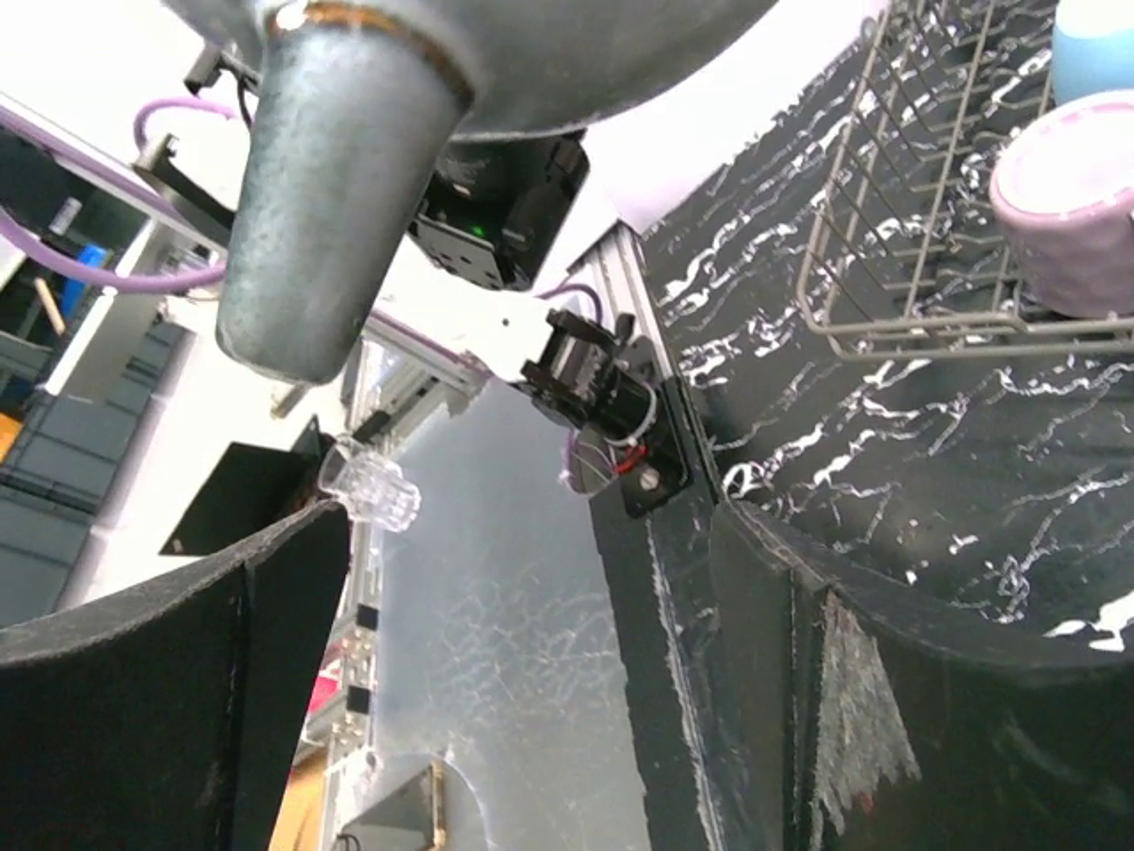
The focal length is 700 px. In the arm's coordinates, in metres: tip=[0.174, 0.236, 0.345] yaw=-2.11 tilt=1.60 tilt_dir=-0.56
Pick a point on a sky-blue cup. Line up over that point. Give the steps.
Sky-blue cup: at (1092, 45)
Where the gripper would land: (1042, 790)
Error right in the picture: about 0.192 m
Error up in the picture: about 0.291 m
Picture right, in the arm's axes = (cos(yaw), sin(yaw)) = (cos(-2.11), sin(-2.11)) = (-0.513, -0.858)
Picture up, in the arm's axes = (-sin(yaw), cos(yaw)) = (0.858, -0.513)
Move = error right * picture right + error up * picture up = 0.192 * (-0.513, -0.858) + 0.291 * (0.858, -0.513) = (0.151, -0.314) m
New position = tip + move = (0.174, 0.236) + (0.151, -0.314) = (0.325, -0.078) m
Length of the move = sqrt(0.151^2 + (-0.314)^2) = 0.348 m
Lined up before moving (within 0.02 m)? 0.348 >= 0.02, so no
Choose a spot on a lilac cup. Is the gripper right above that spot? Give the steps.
Lilac cup: at (1060, 190)
Where the gripper would land: (1042, 790)
Error right in the picture: about 0.144 m
Error up in the picture: about 0.228 m
Picture right, in the arm's axes = (cos(yaw), sin(yaw)) = (cos(-2.11), sin(-2.11)) = (-0.513, -0.858)
Picture up, in the arm's axes = (-sin(yaw), cos(yaw)) = (0.858, -0.513)
Move = error right * picture right + error up * picture up = 0.144 * (-0.513, -0.858) + 0.228 * (0.858, -0.513) = (0.122, -0.241) m
New position = tip + move = (0.174, 0.236) + (0.122, -0.241) = (0.296, -0.005) m
Length of the move = sqrt(0.122^2 + (-0.241)^2) = 0.270 m
Lined up (within 0.02 m)? 0.270 >= 0.02, so no
